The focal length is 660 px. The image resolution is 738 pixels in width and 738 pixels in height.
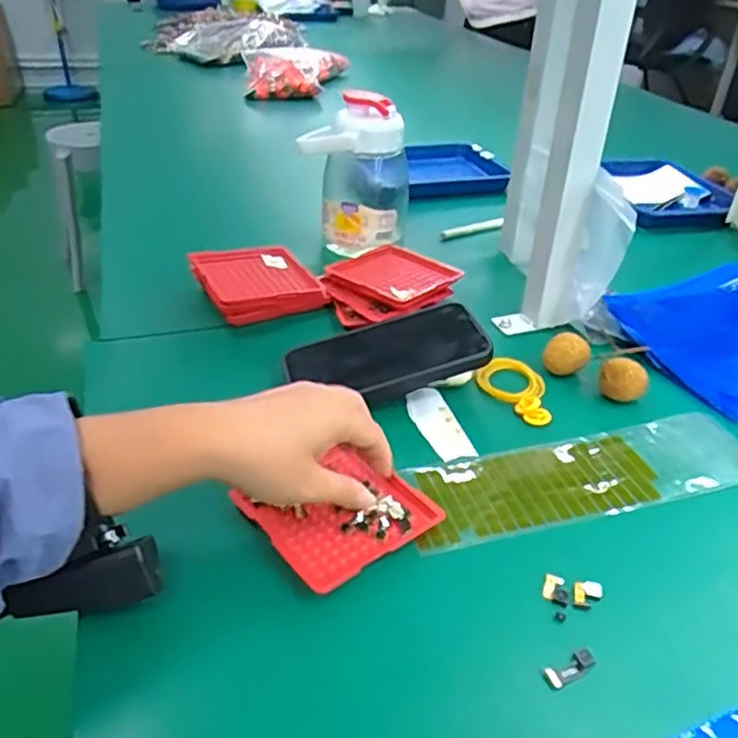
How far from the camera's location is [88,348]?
22.27 inches

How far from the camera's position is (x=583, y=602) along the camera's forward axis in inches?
14.79

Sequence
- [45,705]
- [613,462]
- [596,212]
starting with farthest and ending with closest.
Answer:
[45,705], [596,212], [613,462]

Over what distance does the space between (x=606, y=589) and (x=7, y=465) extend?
0.319m

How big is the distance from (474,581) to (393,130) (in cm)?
46.9

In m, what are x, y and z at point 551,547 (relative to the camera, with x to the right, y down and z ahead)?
(0.113, 0.110, 0.409)

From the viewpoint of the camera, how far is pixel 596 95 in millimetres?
505

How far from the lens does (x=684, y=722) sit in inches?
12.71

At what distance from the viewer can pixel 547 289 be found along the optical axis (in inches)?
23.62

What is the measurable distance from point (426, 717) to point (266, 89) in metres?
1.213

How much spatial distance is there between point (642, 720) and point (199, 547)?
0.827 ft

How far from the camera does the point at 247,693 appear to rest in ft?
1.059

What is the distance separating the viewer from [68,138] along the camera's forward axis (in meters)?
1.902

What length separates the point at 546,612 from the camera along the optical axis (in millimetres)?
371

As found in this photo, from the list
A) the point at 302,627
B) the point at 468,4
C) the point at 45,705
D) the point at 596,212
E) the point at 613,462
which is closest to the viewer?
the point at 302,627

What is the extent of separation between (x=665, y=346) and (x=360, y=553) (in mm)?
350

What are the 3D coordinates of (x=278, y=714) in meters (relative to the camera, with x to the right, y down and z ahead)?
(-0.043, 0.164, 0.315)

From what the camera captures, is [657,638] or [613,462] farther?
[613,462]

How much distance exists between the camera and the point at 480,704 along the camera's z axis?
0.325m

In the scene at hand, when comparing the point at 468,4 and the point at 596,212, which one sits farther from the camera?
the point at 468,4

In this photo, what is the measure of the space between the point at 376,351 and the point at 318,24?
2.039 meters

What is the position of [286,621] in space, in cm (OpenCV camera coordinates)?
(-4.4, 13.5, 35.5)

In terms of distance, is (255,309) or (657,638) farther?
(255,309)
